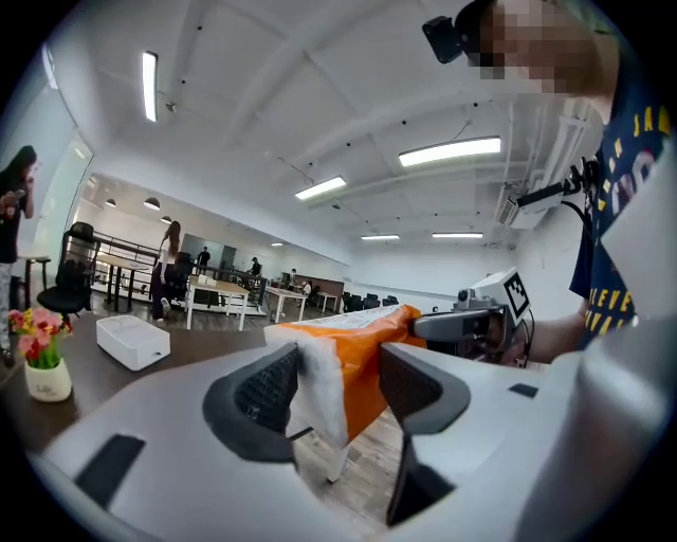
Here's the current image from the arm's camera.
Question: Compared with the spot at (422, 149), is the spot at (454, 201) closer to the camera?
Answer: no

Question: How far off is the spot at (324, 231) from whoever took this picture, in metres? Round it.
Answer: roughly 5.6m

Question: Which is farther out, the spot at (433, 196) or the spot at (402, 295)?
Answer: the spot at (402, 295)

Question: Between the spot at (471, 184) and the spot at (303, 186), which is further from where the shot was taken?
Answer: the spot at (303, 186)

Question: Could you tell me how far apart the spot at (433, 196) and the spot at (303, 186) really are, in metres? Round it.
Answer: roughly 3.2m

